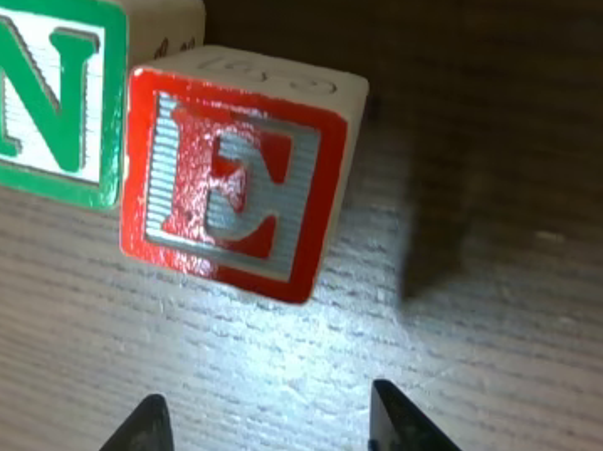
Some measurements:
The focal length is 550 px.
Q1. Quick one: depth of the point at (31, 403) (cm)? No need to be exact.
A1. 14cm.

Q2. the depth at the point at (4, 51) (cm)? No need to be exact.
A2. 7cm.

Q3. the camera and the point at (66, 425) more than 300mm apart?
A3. No.

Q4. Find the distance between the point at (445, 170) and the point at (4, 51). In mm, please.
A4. 73mm.

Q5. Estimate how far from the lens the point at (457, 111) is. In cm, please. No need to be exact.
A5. 9cm.

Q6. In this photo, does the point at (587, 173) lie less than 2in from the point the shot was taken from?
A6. No.

